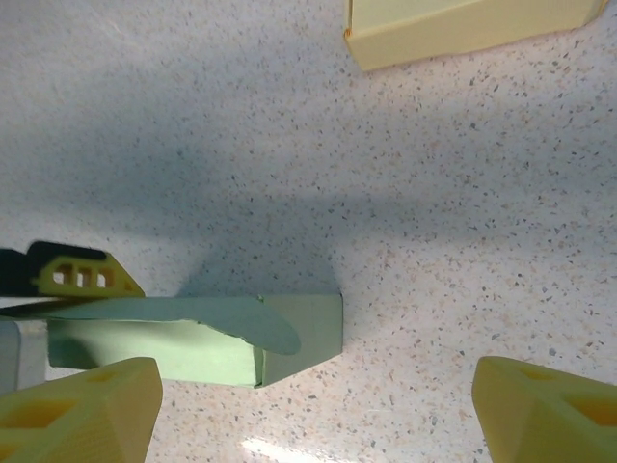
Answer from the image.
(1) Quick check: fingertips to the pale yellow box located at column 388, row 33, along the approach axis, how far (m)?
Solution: 0.208 metres.
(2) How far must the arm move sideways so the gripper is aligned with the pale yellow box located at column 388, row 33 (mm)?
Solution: Right: 49 millimetres.
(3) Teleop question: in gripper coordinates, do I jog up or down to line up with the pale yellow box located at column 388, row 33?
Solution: Up.
